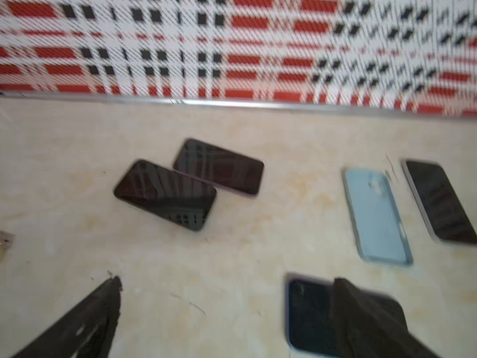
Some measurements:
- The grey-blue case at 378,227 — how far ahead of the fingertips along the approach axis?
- Close to 19.9 cm.
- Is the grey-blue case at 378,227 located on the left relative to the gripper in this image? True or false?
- false
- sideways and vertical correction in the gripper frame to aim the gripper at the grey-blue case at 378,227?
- The gripper should go 23.8 cm to the right and 14.2 cm down.
